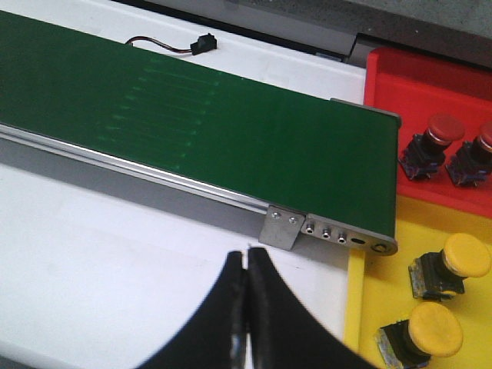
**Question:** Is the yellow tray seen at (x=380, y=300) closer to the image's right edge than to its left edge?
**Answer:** Yes.

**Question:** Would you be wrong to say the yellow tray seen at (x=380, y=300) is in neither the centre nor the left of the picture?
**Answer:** No.

